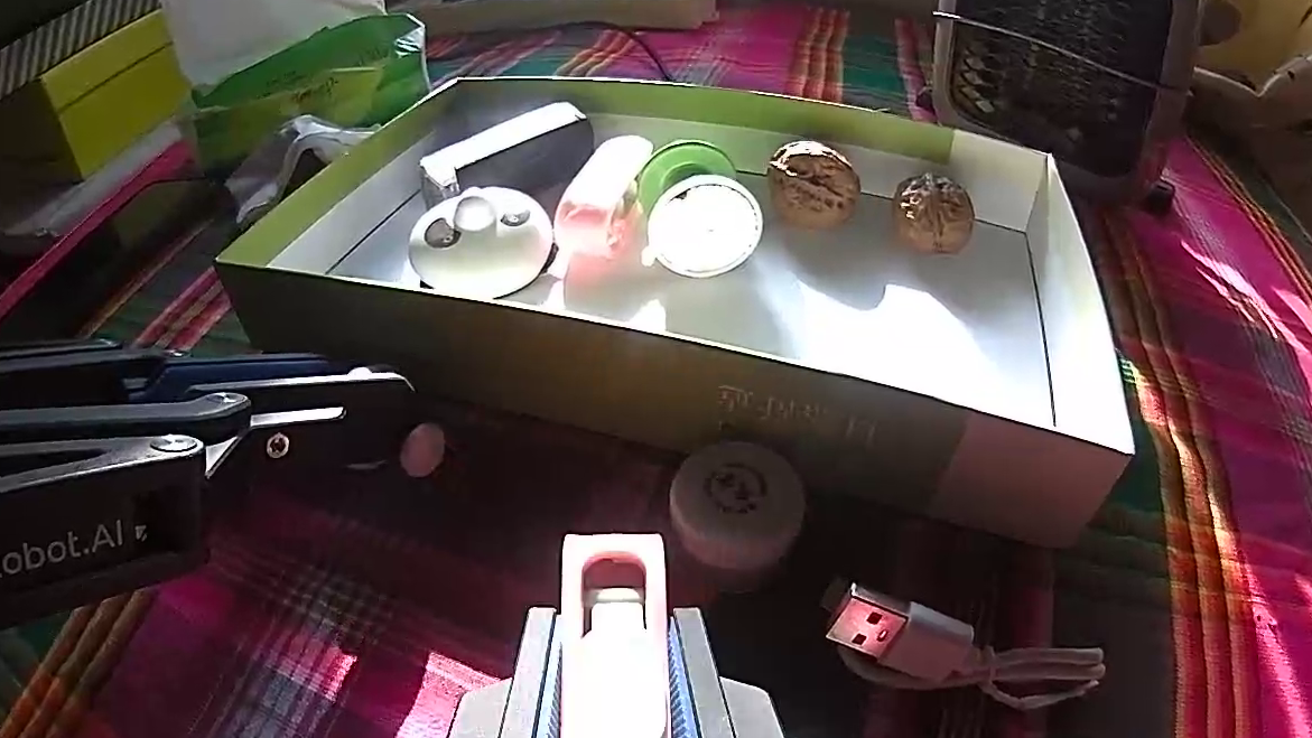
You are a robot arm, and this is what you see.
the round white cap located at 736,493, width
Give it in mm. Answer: The width across the round white cap located at 736,493 works out to 28 millimetres.
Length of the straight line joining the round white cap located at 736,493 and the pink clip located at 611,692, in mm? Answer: A string stretched from the round white cap located at 736,493 to the pink clip located at 611,692 would measure 49 millimetres.
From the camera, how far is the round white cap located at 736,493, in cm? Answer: The round white cap located at 736,493 has a depth from the camera of 13.3 centimetres.
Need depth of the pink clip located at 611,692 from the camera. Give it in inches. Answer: The pink clip located at 611,692 appears at a camera distance of 4.1 inches.
